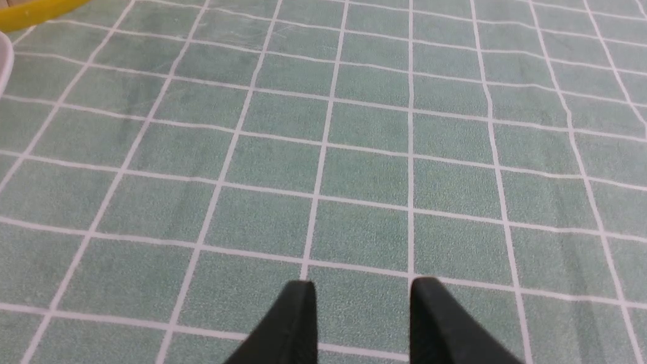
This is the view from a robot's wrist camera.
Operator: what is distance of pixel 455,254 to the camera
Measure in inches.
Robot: 10.2 inches
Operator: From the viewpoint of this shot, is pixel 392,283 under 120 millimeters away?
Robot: no
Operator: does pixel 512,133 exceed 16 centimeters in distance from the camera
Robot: yes
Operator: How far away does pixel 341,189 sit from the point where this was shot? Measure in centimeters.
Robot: 28.2 centimeters
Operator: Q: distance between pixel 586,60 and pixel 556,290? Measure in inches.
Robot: 8.1 inches
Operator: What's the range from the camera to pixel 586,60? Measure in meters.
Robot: 0.386 meters
